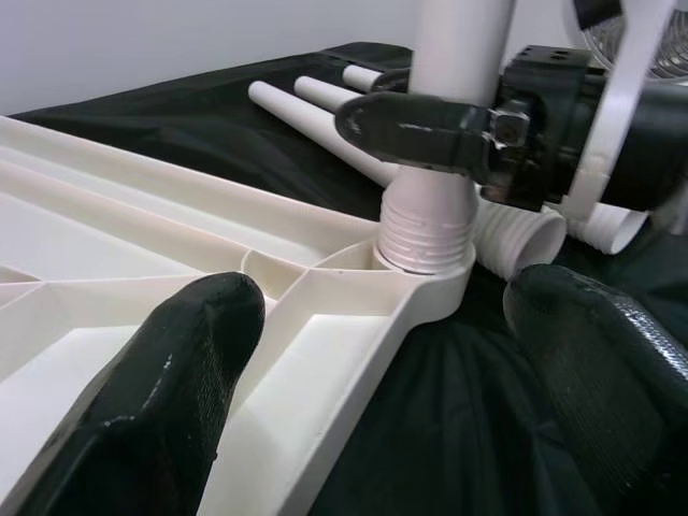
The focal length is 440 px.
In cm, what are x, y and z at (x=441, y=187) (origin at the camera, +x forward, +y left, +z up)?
(20.2, -4.3, 3.3)

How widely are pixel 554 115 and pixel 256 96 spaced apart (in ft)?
1.276

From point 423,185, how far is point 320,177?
18.1 cm

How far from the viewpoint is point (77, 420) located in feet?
0.183

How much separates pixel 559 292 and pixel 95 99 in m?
0.597

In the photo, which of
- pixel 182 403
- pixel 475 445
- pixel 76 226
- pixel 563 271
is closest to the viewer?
pixel 182 403

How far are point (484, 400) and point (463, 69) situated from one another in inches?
5.67

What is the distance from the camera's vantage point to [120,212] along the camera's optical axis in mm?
307

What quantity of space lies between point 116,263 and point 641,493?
0.284 m

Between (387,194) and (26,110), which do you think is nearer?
(387,194)

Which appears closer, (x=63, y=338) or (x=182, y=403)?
(x=182, y=403)

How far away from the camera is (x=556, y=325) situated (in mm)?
81

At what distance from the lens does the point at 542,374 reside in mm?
87

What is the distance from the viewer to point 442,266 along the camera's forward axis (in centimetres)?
22.3

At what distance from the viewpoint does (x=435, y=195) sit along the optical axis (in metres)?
0.204

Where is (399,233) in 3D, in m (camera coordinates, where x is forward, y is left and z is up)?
(0.223, -0.026, 0.013)

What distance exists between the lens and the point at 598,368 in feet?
0.229

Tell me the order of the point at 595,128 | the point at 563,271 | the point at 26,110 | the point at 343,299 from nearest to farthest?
1. the point at 563,271
2. the point at 595,128
3. the point at 343,299
4. the point at 26,110

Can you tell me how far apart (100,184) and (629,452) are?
1.265 feet

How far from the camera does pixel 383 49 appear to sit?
2.594 feet

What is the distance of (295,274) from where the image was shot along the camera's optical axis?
23.7 cm

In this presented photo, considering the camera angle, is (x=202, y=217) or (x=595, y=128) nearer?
(x=595, y=128)

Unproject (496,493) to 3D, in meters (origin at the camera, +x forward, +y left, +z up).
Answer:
(0.171, -0.059, -0.094)
